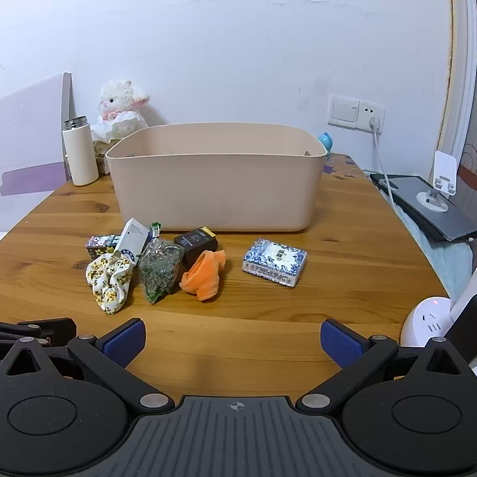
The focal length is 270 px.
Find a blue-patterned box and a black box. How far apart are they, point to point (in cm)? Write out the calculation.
Blue-patterned box: at (274, 261), depth ≈ 30.7 cm
Black box: at (196, 240), depth ≈ 32.1 cm
Gap across the image ≈ 9.3 cm
Depth gap = 32.1 − 30.7 = 1.4 cm
Distance = √(gap across the image² + depth gap²) = √(9.3² + 1.4²) = 9.4 cm
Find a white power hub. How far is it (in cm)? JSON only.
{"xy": [433, 323], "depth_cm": 21.8}
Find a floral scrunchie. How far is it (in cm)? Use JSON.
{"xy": [110, 275], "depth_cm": 28.5}
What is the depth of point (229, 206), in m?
0.351
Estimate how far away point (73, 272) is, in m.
0.322
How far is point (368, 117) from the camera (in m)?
0.666
